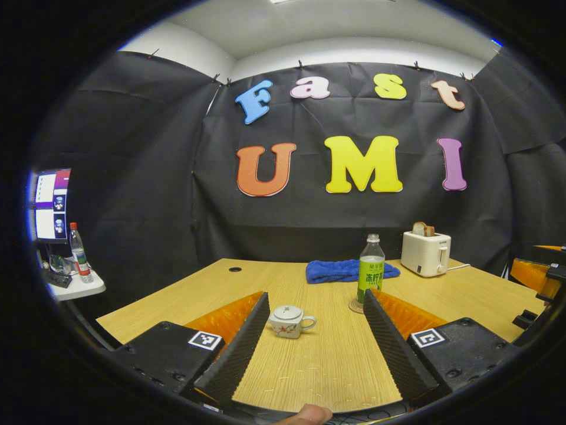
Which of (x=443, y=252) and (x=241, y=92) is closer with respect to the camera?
(x=443, y=252)

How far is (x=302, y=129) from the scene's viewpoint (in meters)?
0.79

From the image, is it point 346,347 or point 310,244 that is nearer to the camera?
point 346,347

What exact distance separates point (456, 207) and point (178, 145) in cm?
132.4

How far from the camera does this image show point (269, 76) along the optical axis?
870 mm

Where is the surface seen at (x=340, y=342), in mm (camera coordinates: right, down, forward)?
(91, 268, 249)

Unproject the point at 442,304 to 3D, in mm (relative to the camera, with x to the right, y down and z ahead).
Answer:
(370, 258, 270)

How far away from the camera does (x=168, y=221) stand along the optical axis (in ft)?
2.45

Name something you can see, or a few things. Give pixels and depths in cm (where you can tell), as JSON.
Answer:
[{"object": "water bottle", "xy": [371, 271]}, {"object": "tabletop", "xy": [315, 366]}, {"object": "teapot", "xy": [290, 321], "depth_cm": 26.3}]

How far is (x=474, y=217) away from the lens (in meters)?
0.46

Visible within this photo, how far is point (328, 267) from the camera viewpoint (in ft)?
1.97

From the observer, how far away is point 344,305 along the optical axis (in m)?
0.39

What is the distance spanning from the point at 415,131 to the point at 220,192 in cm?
96.0

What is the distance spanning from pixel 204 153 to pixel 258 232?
0.55 m

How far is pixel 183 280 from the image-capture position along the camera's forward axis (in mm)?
541

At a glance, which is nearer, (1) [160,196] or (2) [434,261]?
(2) [434,261]

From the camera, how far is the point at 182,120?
772mm

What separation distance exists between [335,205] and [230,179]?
499mm
